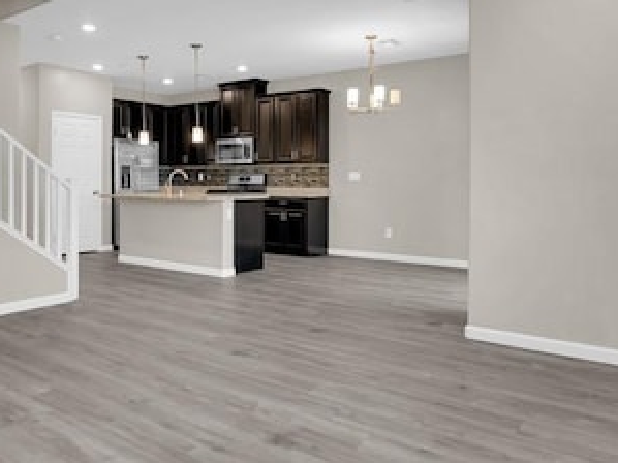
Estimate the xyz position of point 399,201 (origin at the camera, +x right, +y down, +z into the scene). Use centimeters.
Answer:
(118, -46, 754)

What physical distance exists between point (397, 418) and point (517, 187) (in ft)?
6.22

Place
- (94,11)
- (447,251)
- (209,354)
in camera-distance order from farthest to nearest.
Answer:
(447,251)
(94,11)
(209,354)

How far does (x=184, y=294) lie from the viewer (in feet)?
16.4

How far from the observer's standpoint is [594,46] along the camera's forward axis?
135 inches

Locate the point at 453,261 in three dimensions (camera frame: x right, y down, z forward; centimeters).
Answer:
(180, 35, 729)

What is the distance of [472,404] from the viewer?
2.84 m

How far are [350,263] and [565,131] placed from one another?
405 cm

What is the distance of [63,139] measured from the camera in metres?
6.94

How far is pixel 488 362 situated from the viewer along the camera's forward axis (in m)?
3.48

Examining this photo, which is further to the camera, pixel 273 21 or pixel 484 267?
pixel 273 21

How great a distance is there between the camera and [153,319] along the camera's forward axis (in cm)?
408

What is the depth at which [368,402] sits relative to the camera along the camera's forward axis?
9.11ft

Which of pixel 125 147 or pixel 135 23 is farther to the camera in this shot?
pixel 125 147

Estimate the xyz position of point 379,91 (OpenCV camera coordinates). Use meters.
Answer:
(0.70, -1.52, 5.63)

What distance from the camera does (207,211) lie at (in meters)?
6.09

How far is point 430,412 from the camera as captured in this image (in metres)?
2.71

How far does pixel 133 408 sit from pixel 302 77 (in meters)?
6.51

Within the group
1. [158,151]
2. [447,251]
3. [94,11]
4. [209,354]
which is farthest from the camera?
[158,151]

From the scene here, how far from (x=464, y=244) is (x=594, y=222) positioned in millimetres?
3657

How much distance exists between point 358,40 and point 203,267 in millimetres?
3230

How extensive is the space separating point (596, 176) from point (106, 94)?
6.65m
